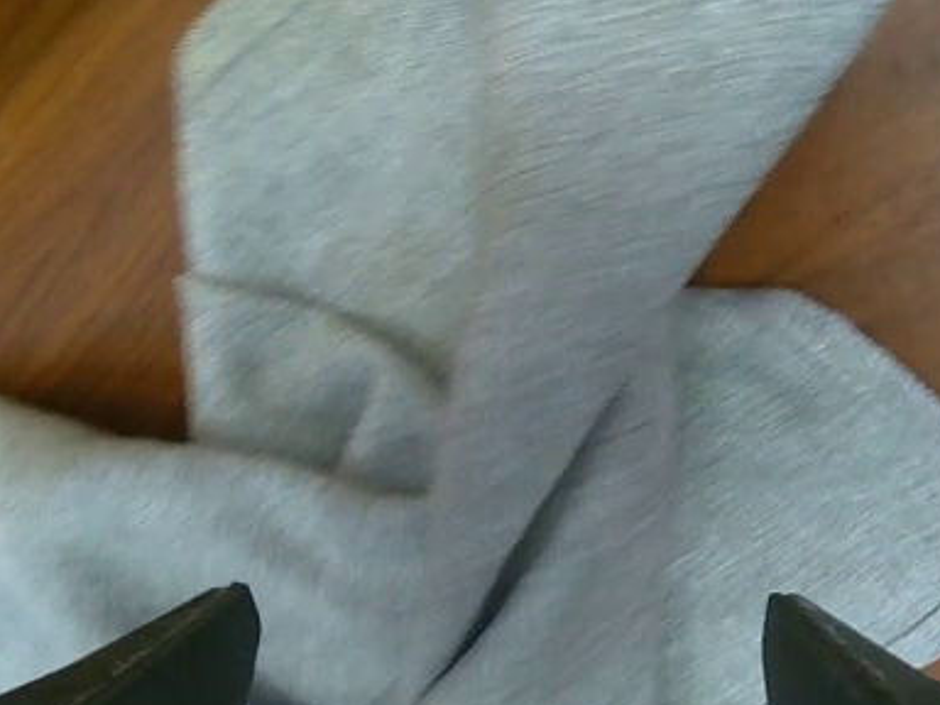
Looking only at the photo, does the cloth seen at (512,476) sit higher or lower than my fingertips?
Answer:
higher
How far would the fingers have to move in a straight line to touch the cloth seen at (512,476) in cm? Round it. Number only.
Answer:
2
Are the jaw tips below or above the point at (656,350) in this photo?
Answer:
below
